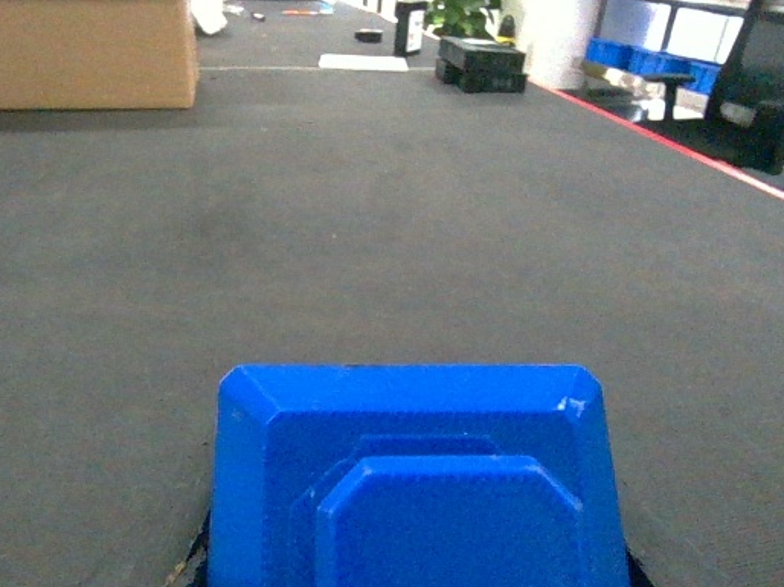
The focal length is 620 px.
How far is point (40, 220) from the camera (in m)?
0.67
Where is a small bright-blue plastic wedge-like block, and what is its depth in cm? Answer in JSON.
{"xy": [401, 505], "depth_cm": 6.3}
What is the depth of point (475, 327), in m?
0.52
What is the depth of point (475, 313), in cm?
54.0
